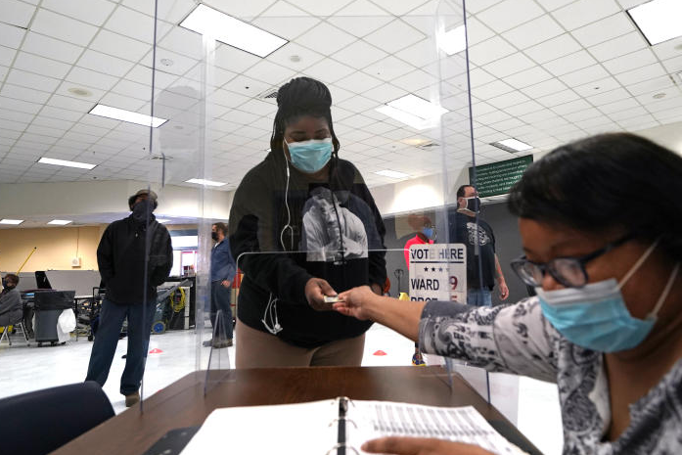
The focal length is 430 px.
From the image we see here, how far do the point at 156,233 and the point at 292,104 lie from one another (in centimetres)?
52

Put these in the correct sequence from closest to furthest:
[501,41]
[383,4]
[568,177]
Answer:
1. [568,177]
2. [383,4]
3. [501,41]

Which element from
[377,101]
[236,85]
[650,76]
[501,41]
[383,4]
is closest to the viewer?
[236,85]

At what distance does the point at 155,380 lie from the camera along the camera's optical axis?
3.50 ft

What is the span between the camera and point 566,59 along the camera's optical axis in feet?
14.6

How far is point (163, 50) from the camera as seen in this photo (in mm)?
1151

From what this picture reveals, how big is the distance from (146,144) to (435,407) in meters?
7.00

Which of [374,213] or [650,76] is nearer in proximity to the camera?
[374,213]

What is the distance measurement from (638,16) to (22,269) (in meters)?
15.5

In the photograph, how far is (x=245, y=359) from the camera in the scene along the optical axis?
115 cm

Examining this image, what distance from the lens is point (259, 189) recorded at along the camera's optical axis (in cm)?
113

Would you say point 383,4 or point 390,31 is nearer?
point 390,31

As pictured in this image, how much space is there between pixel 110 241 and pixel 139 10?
81.0 inches

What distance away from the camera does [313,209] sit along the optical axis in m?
1.12

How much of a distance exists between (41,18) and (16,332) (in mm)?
5698

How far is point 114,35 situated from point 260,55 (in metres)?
3.67

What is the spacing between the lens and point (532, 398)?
2895 mm

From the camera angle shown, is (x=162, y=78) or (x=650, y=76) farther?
(x=650, y=76)

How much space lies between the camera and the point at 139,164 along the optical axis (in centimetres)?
761

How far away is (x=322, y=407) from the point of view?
2.37 ft

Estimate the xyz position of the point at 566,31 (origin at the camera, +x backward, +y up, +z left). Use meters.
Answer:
(-3.95, 1.87, -2.14)

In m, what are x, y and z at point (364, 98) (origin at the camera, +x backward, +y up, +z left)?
(-1.32, 0.41, -0.07)

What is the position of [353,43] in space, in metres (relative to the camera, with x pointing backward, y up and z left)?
(-1.36, 0.60, -0.04)
